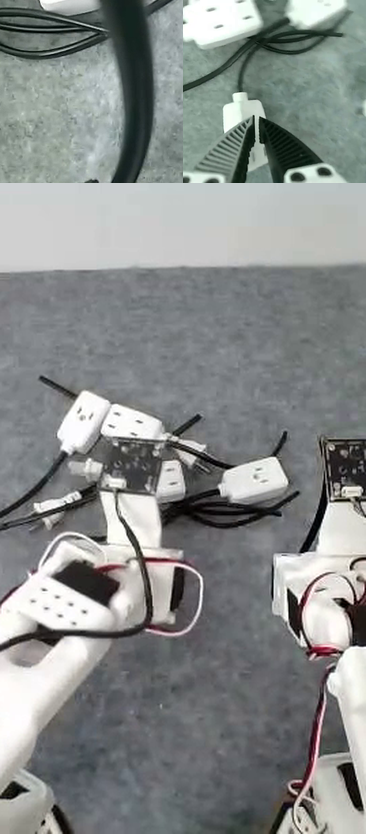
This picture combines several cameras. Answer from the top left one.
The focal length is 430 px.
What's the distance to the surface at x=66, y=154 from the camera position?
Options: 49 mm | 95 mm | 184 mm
184 mm
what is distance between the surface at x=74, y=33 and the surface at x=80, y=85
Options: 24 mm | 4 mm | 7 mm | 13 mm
24 mm
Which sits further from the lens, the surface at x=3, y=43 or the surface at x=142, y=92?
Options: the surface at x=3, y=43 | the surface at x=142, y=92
the surface at x=3, y=43
